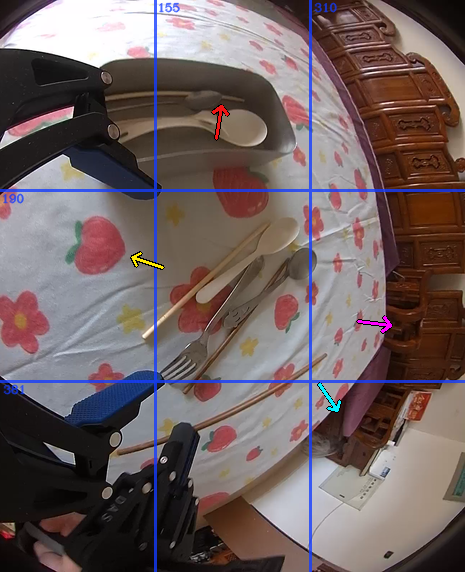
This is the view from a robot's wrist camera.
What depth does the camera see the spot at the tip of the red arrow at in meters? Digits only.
0.207
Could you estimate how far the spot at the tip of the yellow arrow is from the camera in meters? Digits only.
0.180
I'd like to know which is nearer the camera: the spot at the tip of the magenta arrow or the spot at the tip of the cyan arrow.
spot at the tip of the magenta arrow
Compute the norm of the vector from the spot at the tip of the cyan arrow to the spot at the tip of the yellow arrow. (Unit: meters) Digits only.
1.102
